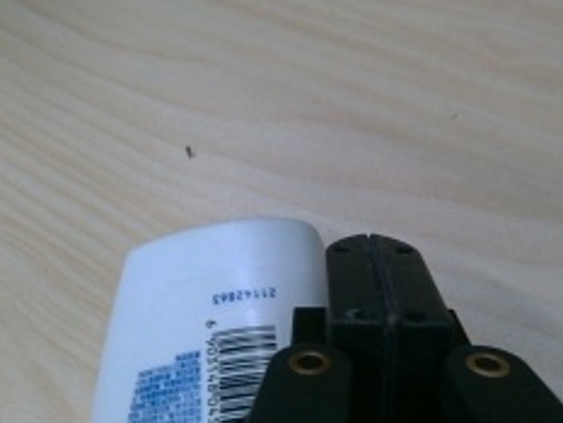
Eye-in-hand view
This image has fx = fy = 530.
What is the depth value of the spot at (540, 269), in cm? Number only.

13.8

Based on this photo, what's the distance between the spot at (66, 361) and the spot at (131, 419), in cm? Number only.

5.5

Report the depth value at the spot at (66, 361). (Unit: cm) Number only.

15.3

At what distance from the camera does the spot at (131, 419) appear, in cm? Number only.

10.8

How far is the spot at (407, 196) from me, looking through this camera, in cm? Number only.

15.6

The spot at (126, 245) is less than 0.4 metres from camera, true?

Yep.

